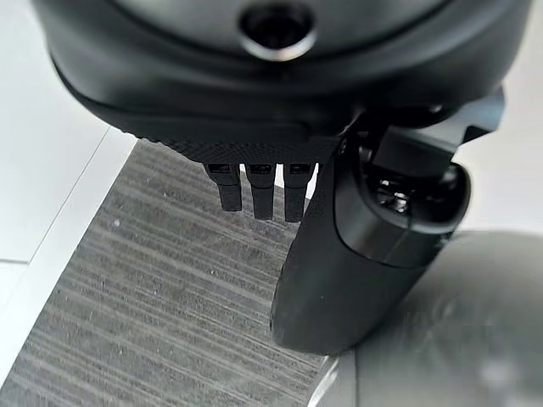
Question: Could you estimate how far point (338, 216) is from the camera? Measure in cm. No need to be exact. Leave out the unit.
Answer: 6

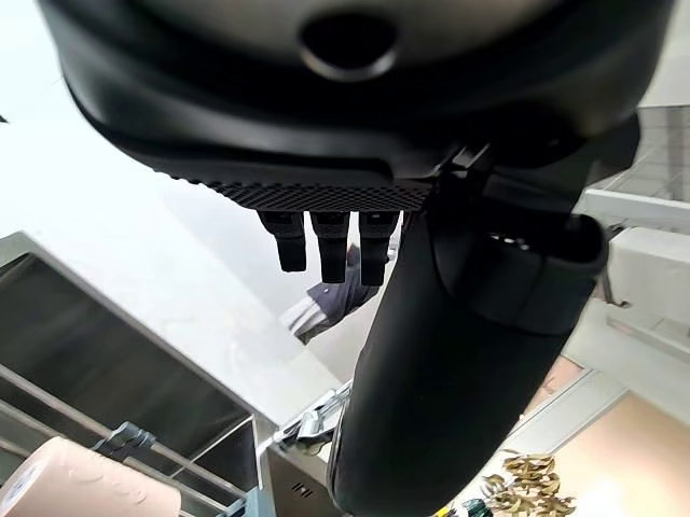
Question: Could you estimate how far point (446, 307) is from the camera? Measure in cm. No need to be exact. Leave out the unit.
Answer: 5

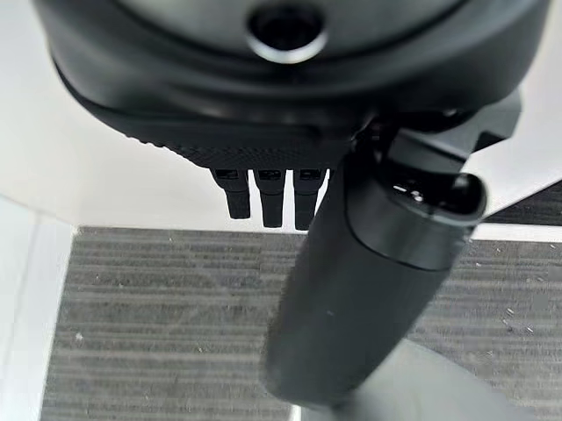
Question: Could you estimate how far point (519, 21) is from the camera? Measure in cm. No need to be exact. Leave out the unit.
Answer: 4

